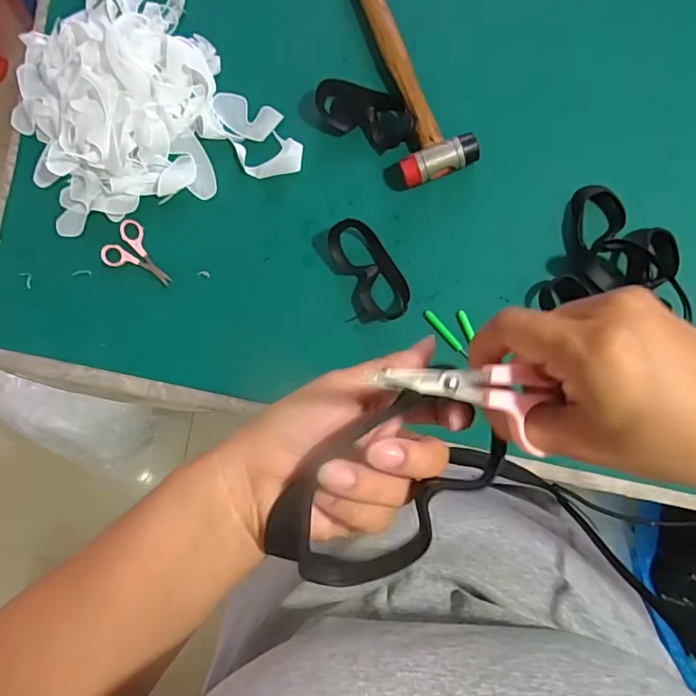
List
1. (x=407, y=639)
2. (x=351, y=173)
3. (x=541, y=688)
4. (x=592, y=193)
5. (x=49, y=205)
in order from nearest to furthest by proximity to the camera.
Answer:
(x=541, y=688) < (x=407, y=639) < (x=592, y=193) < (x=351, y=173) < (x=49, y=205)

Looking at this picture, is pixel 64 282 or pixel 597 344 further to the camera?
pixel 64 282

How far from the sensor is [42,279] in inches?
28.50

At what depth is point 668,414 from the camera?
0.183m

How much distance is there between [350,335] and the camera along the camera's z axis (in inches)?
25.57

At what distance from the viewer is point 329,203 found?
662 mm

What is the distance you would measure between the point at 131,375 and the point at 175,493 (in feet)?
1.663

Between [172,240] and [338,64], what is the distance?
32.4 cm

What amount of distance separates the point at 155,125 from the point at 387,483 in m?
0.624

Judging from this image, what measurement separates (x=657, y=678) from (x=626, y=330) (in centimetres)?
13.3

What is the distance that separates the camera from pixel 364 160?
65.6 cm

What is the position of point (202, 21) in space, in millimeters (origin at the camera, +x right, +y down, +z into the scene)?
(-205, -461, 706)

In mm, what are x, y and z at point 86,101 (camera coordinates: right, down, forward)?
(-355, -334, 679)

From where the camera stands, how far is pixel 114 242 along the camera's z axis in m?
0.702

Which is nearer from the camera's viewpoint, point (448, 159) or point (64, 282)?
point (448, 159)

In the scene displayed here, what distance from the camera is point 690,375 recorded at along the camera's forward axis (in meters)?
0.188

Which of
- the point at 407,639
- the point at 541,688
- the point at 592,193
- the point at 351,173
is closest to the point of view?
the point at 541,688

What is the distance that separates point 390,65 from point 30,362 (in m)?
0.643

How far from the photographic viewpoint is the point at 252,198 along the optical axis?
26.80 inches

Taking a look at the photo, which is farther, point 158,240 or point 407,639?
point 158,240

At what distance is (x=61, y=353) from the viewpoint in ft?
2.362

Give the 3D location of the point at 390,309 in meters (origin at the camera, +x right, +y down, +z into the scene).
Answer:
(0.053, -0.049, 0.629)

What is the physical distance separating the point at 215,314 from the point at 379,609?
1.621 ft
